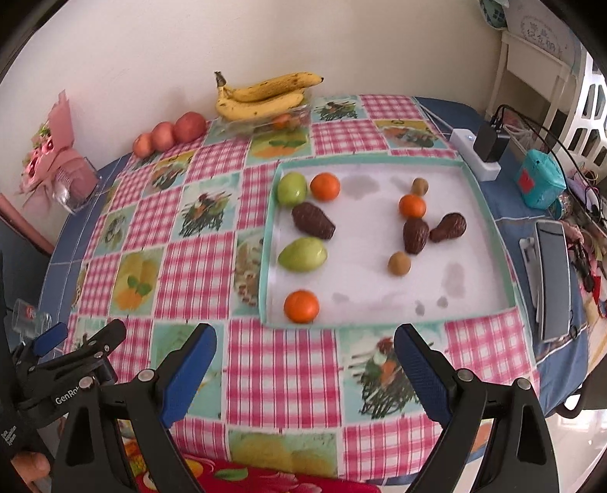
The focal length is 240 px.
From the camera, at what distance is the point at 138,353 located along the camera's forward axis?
24.4cm

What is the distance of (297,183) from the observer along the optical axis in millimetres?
296

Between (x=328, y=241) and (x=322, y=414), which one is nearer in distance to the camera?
(x=322, y=414)

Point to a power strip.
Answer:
[473, 157]

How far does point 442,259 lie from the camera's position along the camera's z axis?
250mm

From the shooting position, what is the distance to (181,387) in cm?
6.7

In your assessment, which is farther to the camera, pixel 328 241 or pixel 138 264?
pixel 138 264

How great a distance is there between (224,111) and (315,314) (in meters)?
0.391

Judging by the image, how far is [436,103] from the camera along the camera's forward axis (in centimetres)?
44.3

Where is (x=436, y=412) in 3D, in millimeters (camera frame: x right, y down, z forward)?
(47, 56, 57)

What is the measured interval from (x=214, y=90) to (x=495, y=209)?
630 millimetres

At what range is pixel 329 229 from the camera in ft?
0.893

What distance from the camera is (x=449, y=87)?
0.420 meters

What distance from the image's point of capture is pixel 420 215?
0.262 meters

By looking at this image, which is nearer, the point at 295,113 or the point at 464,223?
the point at 464,223

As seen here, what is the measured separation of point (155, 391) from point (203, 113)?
0.633 metres

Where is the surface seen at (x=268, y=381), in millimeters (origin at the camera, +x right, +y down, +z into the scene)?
(-37, 140, 215)

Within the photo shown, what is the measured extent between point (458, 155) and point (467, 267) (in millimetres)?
219
